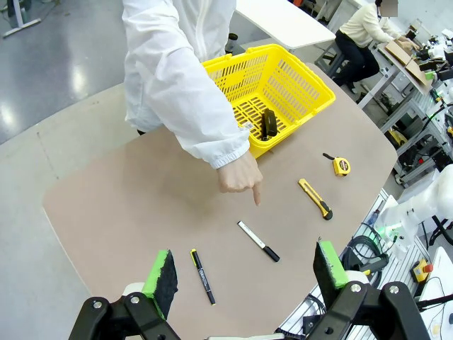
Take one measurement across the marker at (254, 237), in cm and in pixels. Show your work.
Physical span: about 13.7 cm
Endpoints: (238, 222), (278, 260)
Span in pixels = sqrt((278 - 238)^2 + (260 - 222)^2) = 55 px
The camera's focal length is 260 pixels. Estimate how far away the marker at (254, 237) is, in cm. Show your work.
Depth = focal length * physical span / span in pixels = 260 * 13.7 / 55 = 64.8 cm
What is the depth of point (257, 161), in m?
0.720
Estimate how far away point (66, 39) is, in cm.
196.0
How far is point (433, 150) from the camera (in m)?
1.943
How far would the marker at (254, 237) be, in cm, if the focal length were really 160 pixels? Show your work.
Depth = focal length * physical span / span in pixels = 160 * 13.7 / 55 = 39.9 cm
